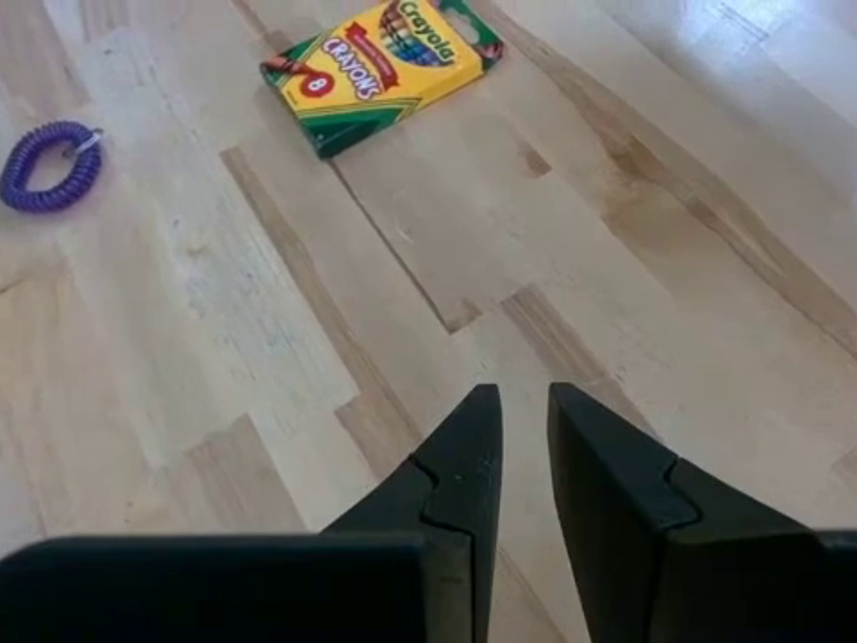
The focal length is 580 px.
Question: How wide is the purple coil from the gripper's point of view (cm)?
Answer: 4.9 centimetres

Question: How far is the yellow-and-green crayon packet @ column 381, row 65 to the purple coil @ column 59, row 134 (cm)?
Answer: 17.4 centimetres

Question: Quick one: depth of the yellow-and-green crayon packet @ column 381, row 65 (cm)?
Answer: 30.3 centimetres

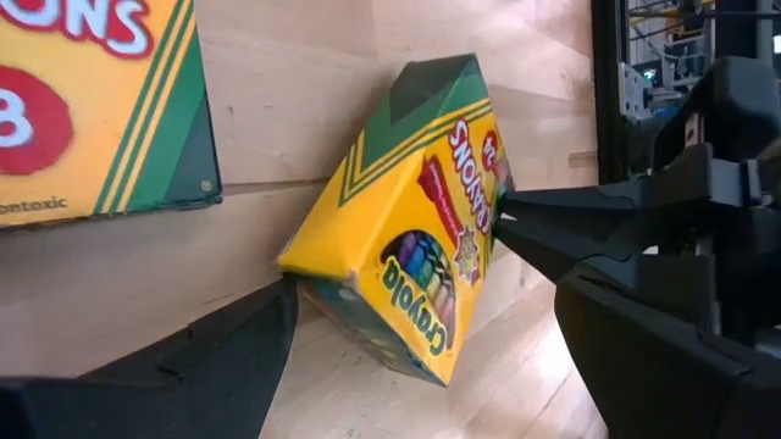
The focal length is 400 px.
Question: How wide is the yellow-and-green Crayola crayon box @ column 386, row 254 from the gripper's point of view (cm)?
Answer: 10.0 centimetres

Question: Quick one: depth of the yellow-and-green Crayola crayon box @ column 386, row 254 (cm)?
Answer: 10.7 centimetres

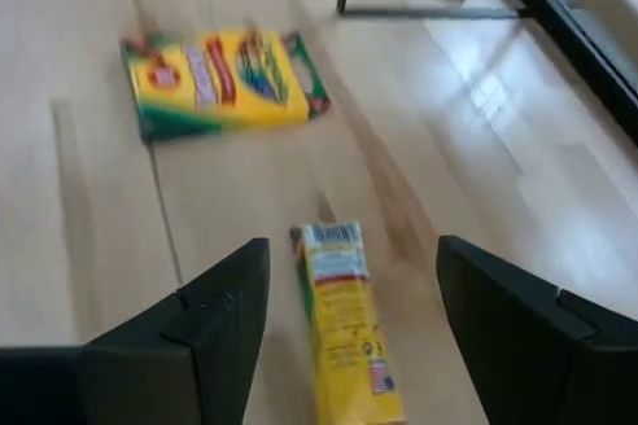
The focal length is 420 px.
Question: Quick one: depth of the yellow-and-green Crayola crayon box @ column 217, row 83 (cm)?
Answer: 24.9 centimetres

